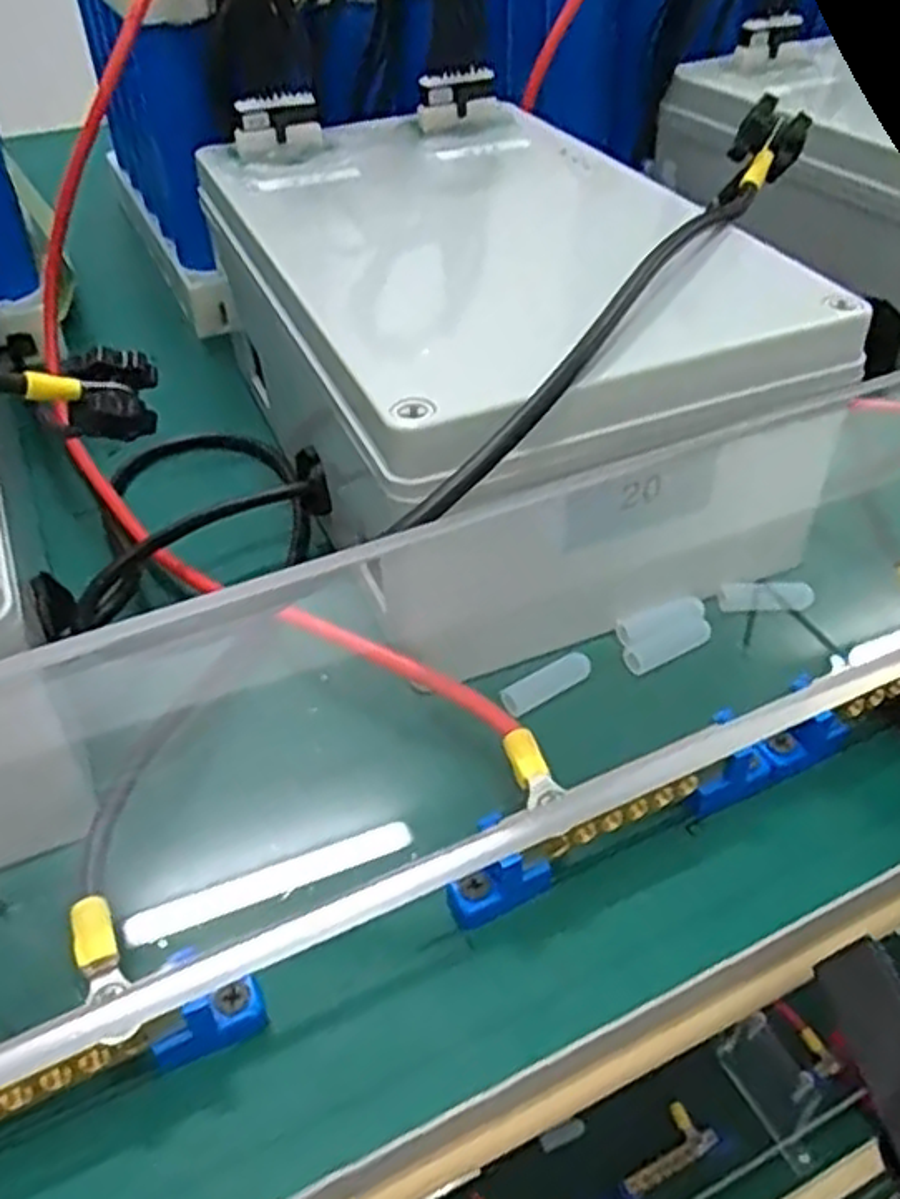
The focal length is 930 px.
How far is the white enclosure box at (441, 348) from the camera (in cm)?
35.1
